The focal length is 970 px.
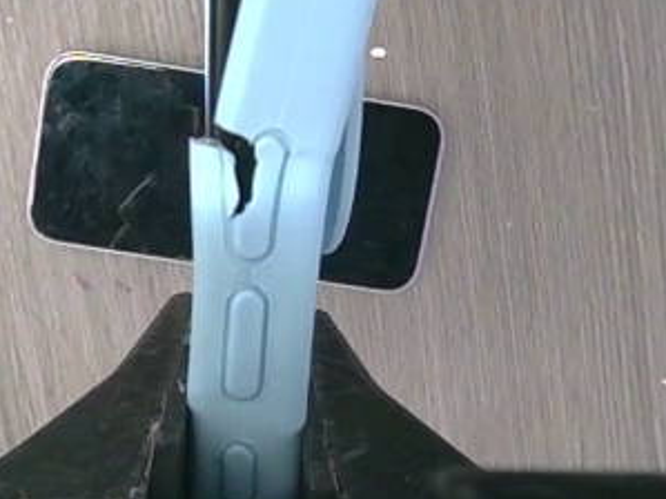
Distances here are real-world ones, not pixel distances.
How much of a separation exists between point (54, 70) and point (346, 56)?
0.916ft

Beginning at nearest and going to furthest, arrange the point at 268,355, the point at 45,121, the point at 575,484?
the point at 575,484
the point at 268,355
the point at 45,121

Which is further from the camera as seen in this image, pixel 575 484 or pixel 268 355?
pixel 268 355

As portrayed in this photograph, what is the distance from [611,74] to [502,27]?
46 mm

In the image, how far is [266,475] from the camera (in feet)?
0.315

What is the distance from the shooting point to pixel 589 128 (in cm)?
37.0

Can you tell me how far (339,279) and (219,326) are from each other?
0.274 meters

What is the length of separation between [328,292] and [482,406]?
7.7 cm

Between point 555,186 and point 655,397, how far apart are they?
9.6 cm

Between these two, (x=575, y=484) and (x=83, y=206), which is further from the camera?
(x=83, y=206)

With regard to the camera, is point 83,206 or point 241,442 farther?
point 83,206

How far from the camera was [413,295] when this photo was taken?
0.376 m

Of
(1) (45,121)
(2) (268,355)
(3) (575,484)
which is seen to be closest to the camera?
(3) (575,484)

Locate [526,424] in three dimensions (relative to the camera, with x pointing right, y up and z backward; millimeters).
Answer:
(76, -69, -391)

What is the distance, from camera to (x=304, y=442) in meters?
0.090

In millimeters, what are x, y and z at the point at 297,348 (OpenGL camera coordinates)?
(-4, -9, -93)

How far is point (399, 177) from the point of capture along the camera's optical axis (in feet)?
1.183

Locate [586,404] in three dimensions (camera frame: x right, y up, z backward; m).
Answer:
(0.100, -0.061, -0.392)

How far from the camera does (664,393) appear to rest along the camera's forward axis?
1.294ft

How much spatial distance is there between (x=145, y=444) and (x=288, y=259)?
0.021 metres

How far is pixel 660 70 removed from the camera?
1.211ft

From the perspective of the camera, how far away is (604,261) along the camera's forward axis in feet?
1.251

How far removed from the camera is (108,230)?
351mm
